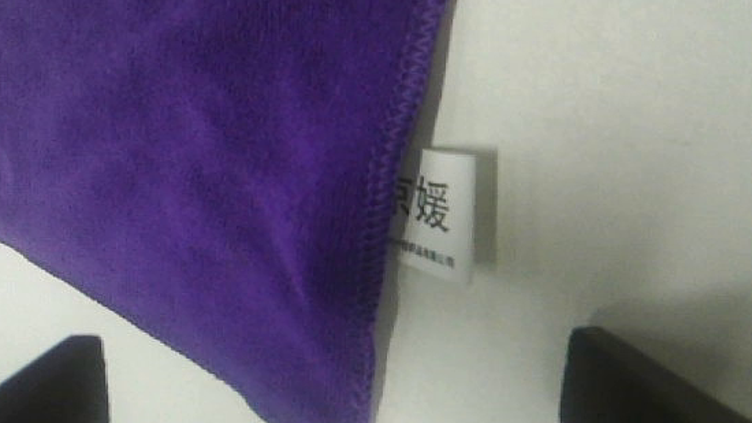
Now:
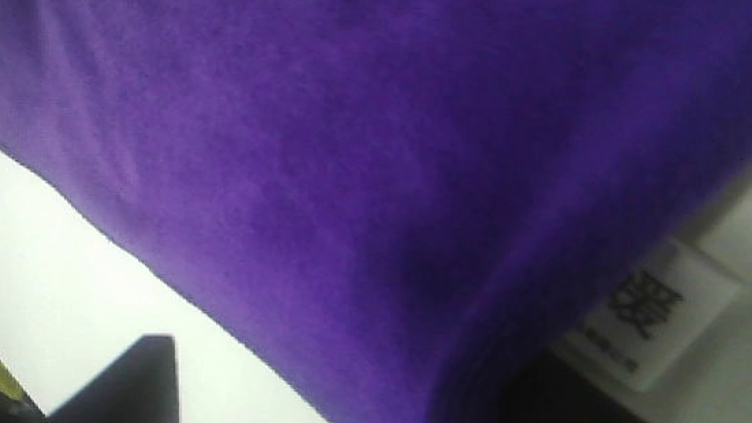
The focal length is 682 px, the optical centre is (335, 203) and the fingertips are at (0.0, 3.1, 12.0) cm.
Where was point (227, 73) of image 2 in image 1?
[71, 70]
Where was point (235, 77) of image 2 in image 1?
[76, 71]
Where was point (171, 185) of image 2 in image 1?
[37, 174]
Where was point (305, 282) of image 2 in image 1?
[134, 227]
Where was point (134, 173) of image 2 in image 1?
[10, 171]
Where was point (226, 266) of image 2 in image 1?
[77, 230]
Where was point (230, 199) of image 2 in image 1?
[78, 173]
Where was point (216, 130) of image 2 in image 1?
[64, 117]
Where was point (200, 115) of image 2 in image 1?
[54, 108]
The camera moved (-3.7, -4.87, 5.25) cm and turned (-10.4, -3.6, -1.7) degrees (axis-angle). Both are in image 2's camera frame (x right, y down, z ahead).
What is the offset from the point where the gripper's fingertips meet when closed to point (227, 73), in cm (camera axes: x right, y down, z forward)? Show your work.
Same point in image 1: (71, 70)
Lens distortion: small
Without the rotation = (71, 70) rotated by (10.4, 3.6, 1.7) degrees = (112, -68)
Disparity in y = -68 - 73 = -141 px
Pixels from centre = -68 - 203 = -271 px
Depth = (focal length × move down - pixels from centre × move ahead) / disparity = (682 × (-4.87) - (-271) × 5.25) / (-141) = (-3321.34 - (-1422.75)) / (-141) = -1898.59 / (-141) = 13.5 cm
Right of the camera = (x - centre x) × depth / focal length = (227 - 335) × 13.5 / 682 = -2.1 cm
Down from the camera = (y - centre y) × depth / focal length = (73 - 203) × 13.5 / 682 = -2.6 cm
Offset = (right, down, depth) - fingertips = (-2.1, -2.6, 13.5) - (0.0, 3.1, 12.0) = (-2.1, -5.7, 1.5) cm
Would the fingertips close on that exact spot? no
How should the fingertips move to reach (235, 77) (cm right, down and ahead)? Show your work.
Same point in image 1: (76, 71)
Lens distortion: small
Without the rotation = (76, 71) rotated by (10.4, 3.6, 1.7) degrees = (117, -67)
Disparity in y = -67 - 77 = -144 px
Pixels from centre = -67 - 203 = -270 px
Depth = (focal length × move down - pixels from centre × move ahead) / disparity = (682 × (-4.87) - (-270) × 5.25) / (-144) = (-3321.34 - (-1417.5)) / (-144) = -1903.84 / (-144) = 13.2 cm
Right of the camera = (x - centre x) × depth / focal length = (235 - 335) × 13.2 / 682 = -1.9 cm
Down from the camera = (y - centre y) × depth / focal length = (77 - 203) × 13.2 / 682 = -2.4 cm
Offset = (right, down, depth) - fingertips = (-1.9, -2.4, 13.2) - (0.0, 3.1, 12.0) = (-1.9, -5.5, 1.2) cm
Would the fingertips close on that exact spot? no
